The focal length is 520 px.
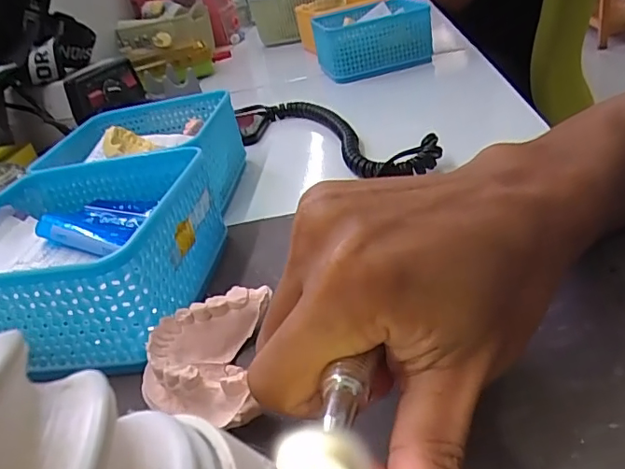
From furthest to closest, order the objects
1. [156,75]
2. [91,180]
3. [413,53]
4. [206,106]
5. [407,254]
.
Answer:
[156,75] → [413,53] → [206,106] → [91,180] → [407,254]

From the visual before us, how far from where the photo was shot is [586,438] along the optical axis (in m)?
0.176

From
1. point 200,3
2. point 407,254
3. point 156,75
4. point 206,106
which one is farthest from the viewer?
point 200,3

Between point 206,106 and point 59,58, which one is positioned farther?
point 59,58

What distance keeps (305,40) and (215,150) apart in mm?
447

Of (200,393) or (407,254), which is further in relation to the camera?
(200,393)

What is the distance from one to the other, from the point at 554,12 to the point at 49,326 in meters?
1.209

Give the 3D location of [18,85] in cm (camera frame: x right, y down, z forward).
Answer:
(-31.9, -16.1, 56.3)

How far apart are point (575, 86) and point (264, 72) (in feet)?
2.667

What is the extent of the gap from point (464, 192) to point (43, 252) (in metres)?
0.241

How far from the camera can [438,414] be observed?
0.138 metres

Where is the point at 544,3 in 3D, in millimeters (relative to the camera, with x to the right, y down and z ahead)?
(490, -488, 1099)

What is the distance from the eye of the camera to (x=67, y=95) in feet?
1.802

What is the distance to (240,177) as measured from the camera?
0.440 meters

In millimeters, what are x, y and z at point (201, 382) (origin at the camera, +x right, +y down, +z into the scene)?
(-44, 59, 207)

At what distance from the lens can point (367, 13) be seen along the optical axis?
0.685 meters

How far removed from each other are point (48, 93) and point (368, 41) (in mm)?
359

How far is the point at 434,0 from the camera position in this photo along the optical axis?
42.13 inches

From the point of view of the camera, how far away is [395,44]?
613 millimetres

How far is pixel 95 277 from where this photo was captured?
0.720ft

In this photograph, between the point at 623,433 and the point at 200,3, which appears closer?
the point at 623,433

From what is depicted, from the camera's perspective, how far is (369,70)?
629 millimetres
